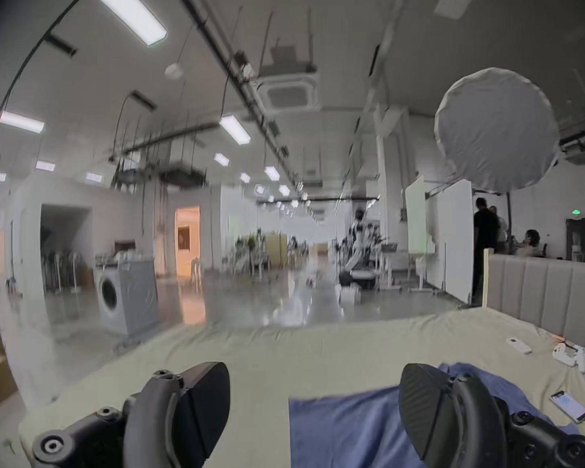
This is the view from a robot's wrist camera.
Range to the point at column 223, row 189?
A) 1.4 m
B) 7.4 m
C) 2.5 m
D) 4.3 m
B)
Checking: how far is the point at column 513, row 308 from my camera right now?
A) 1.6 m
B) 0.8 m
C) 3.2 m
B)
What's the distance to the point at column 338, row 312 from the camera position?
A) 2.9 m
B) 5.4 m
A)
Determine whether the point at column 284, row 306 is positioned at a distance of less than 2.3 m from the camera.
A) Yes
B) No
B)
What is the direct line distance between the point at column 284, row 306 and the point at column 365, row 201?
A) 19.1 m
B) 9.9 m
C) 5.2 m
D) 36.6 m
C)
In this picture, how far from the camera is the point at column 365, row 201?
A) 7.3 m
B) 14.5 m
A)
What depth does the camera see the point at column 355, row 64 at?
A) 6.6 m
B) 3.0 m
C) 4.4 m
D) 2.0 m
C)
